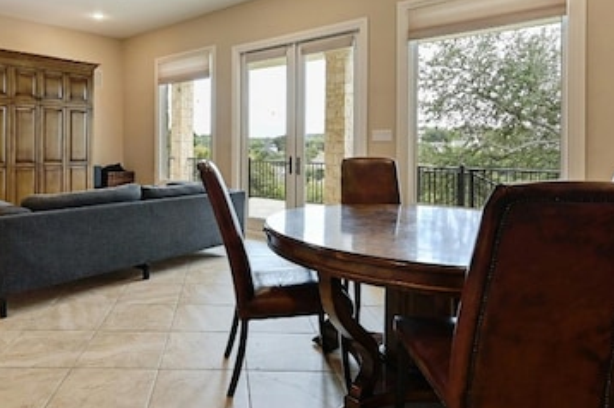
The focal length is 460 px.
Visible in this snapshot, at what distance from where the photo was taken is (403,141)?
4218 millimetres

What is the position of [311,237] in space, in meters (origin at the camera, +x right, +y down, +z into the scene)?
(0.00, 0.12, 1.86)

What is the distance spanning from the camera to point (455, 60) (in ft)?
13.3

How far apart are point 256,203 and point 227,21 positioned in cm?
225

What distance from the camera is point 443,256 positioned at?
1663 mm

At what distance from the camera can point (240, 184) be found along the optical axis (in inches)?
213

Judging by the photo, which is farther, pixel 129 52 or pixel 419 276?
pixel 129 52

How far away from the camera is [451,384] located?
1.49 metres

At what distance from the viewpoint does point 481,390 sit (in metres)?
1.46

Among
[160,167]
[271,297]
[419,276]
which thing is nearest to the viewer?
[419,276]

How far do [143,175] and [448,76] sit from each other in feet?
14.5

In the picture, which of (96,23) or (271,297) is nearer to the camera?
(271,297)

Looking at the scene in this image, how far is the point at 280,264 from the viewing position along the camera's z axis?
434 centimetres

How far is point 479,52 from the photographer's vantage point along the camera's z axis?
156 inches

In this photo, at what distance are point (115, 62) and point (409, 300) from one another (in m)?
6.05

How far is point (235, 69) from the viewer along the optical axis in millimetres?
5271

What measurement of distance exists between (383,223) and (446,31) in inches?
92.2

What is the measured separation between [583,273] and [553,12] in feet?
9.32

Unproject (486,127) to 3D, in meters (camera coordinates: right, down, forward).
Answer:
(1.38, -0.65, 4.01)

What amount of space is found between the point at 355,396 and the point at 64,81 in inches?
202

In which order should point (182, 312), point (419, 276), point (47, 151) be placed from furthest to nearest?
1. point (47, 151)
2. point (182, 312)
3. point (419, 276)

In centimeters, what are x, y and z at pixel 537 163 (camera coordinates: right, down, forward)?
(166, -34, 386)

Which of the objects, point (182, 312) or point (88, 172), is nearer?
point (182, 312)
